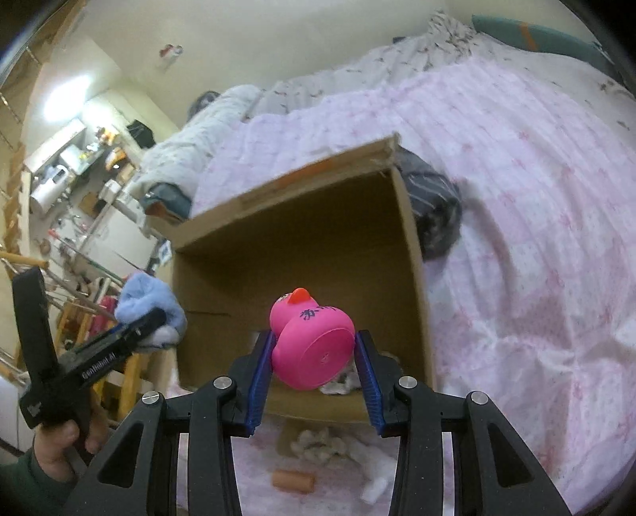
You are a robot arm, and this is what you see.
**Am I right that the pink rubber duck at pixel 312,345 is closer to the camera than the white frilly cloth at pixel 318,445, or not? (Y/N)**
Y

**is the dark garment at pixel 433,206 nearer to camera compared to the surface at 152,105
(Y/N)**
Y

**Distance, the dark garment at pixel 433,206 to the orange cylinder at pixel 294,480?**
34.0cm

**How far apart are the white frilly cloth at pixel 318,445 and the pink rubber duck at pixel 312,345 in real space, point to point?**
17.3cm

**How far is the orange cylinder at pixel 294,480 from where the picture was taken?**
19.5cm

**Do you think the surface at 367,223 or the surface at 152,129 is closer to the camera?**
the surface at 367,223

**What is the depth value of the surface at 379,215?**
23.9cm

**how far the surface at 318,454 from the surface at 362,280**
19.1cm

